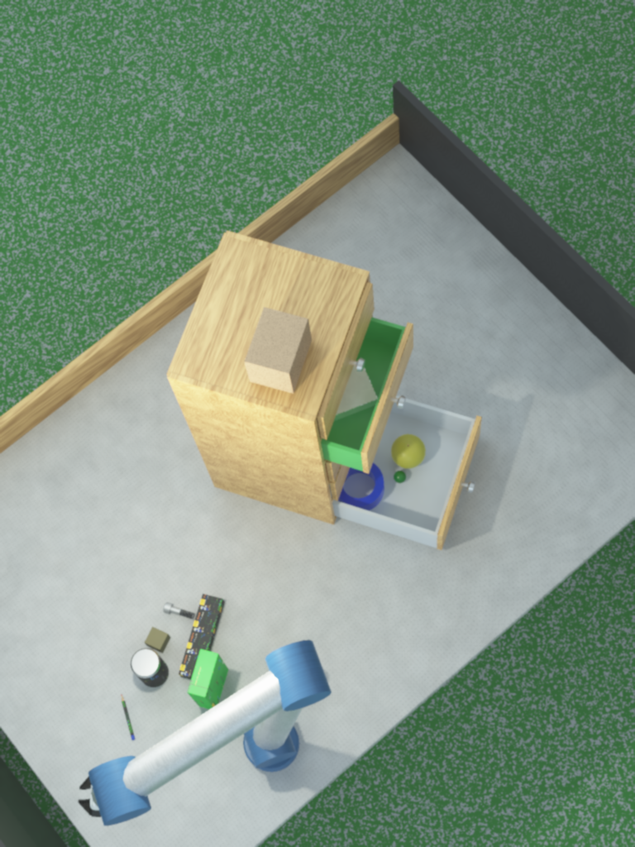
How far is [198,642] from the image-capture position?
3.299 metres

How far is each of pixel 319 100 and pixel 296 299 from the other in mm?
1887

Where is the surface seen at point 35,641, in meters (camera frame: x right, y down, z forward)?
(-0.642, 0.496, 3.362)

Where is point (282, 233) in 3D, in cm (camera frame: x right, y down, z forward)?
(-8.7, -47.2, 367.5)

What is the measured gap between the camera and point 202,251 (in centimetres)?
442.7

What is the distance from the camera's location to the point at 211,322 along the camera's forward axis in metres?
2.849

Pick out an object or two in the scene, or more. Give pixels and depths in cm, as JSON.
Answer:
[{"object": "cube", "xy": [157, 639], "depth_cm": 330.4}, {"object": "box", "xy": [207, 679], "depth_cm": 312.5}]

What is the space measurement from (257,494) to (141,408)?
378mm

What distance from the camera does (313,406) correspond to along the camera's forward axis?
2.775 meters

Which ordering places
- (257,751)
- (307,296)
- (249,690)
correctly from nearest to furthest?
1. (249,690)
2. (307,296)
3. (257,751)

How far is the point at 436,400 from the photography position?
349.9 centimetres

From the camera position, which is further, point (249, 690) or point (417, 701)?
point (417, 701)

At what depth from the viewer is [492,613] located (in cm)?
331.5

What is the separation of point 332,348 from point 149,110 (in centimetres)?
205.5

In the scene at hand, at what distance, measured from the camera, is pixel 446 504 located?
3294 mm

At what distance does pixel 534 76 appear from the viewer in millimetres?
4560

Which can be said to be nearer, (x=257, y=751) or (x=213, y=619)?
(x=257, y=751)

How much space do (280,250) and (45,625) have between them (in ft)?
3.555
